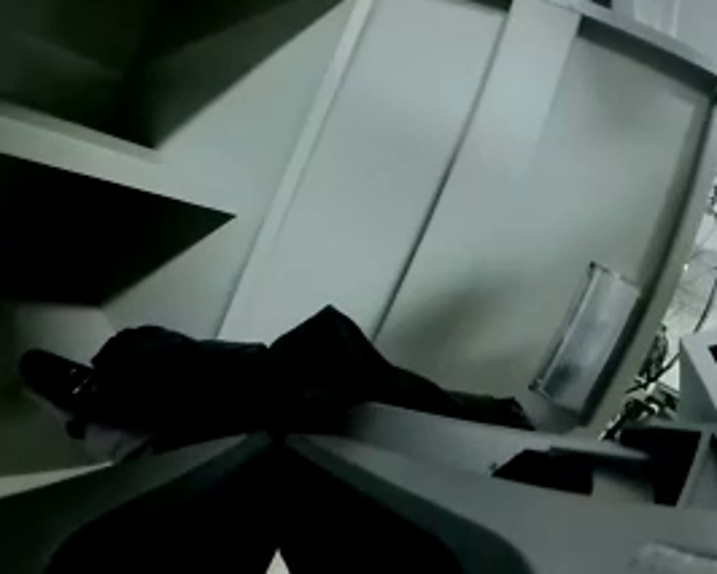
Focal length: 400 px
i need the depth for the spot at pixel (216, 373)
Answer in a sentence. -> The camera's distance to the spot at pixel (216, 373) comes out to 0.187 metres.
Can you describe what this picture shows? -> It is a dim, tilted view of pale panels and dark open compartments, with a crumpled black item lying across the lower part and some thin branches or leaves at the right edge.
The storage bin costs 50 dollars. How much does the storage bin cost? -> The storage bin costs 50 dollars.
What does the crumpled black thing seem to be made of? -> Dark cloth or fabric
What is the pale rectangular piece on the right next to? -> The curved edge of the large pale panel
what depth is the shelf at pixel (30, 133) at
Answer in a sentence. -> The shelf at pixel (30, 133) lies at roughly 0.163 metres from the camera.
please estimate depth for pixel (6, 435)
Answer in a sentence. -> The estimated depth of pixel (6, 435) from the camera is 0.207 metres.
